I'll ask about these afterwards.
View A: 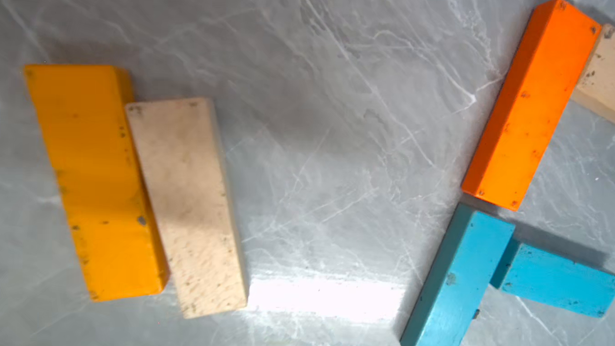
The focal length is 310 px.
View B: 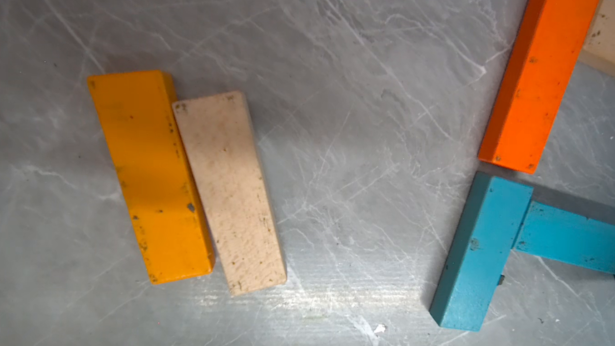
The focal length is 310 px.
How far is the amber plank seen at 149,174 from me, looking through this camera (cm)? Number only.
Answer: 13.3
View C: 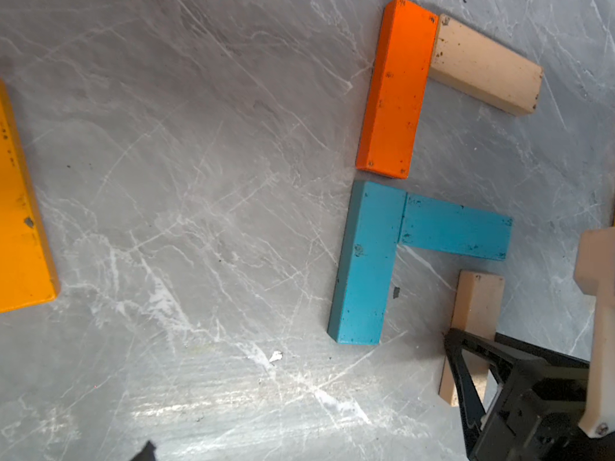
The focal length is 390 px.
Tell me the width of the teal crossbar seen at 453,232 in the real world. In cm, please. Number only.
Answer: 2.9
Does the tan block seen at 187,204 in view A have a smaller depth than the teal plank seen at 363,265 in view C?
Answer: Yes
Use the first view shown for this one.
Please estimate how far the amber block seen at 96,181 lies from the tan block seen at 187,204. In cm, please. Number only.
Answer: 3.3
